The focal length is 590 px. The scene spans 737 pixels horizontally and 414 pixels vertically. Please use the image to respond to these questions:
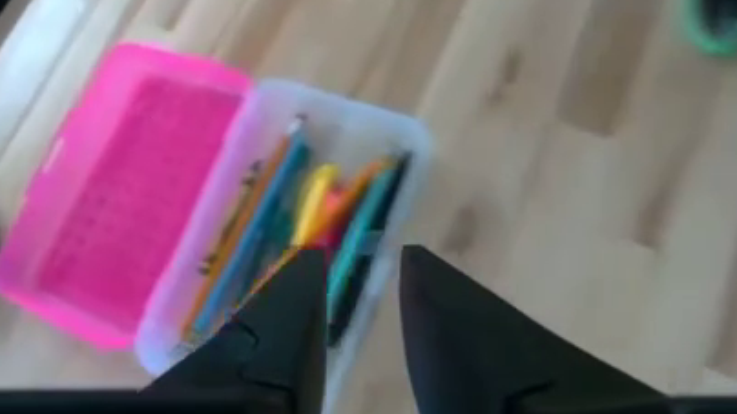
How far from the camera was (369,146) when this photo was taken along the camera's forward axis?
44.1cm

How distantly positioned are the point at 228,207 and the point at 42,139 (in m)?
0.19

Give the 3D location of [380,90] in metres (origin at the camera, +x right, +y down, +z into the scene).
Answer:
(0.008, -0.090, 0.454)

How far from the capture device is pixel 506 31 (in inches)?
17.96

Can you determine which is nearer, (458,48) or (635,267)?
(635,267)

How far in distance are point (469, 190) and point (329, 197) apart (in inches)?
3.88

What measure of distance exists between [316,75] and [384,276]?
6.66 inches

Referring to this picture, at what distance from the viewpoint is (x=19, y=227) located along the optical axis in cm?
44.3

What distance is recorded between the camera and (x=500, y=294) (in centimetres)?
39.9

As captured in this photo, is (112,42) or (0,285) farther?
(112,42)

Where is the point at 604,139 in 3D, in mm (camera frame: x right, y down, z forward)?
(162, -47, 422)

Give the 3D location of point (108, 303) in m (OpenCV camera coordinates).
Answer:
(-0.193, 0.072, 0.426)

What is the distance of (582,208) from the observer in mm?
409

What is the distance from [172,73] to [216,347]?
1.468ft

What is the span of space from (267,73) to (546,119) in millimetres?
217

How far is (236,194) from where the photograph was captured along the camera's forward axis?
43.8 centimetres

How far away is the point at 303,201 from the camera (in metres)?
0.42

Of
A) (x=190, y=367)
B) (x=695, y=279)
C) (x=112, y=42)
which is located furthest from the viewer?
(x=112, y=42)

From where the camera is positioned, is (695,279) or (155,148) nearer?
(695,279)

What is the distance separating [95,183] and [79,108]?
7.0 centimetres

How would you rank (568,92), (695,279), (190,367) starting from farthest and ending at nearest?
(568,92), (695,279), (190,367)

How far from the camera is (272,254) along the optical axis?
1.382 feet

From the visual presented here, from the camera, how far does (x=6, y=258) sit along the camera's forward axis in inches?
16.96
